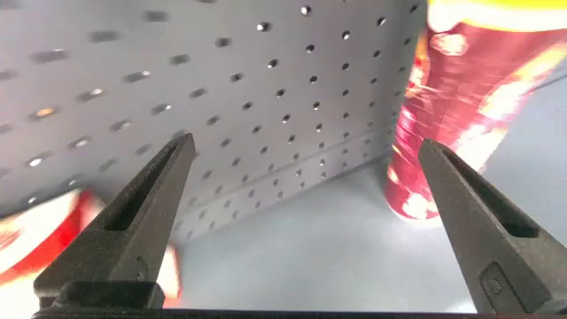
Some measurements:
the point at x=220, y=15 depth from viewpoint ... 14.5 cm
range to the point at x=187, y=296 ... 26.0 cm
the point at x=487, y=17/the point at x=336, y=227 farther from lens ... The point at x=336, y=227
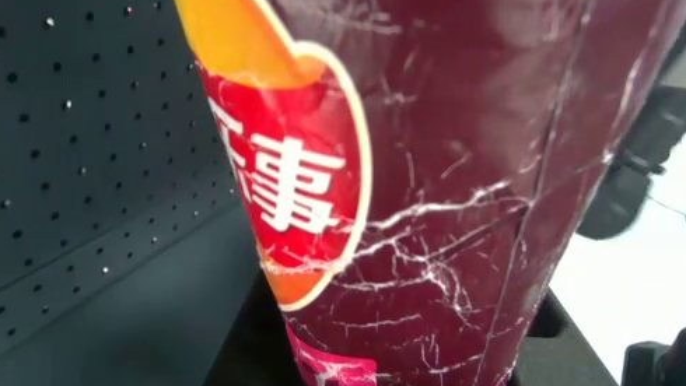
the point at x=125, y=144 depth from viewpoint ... 33.9 cm
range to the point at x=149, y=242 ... 40.1 cm
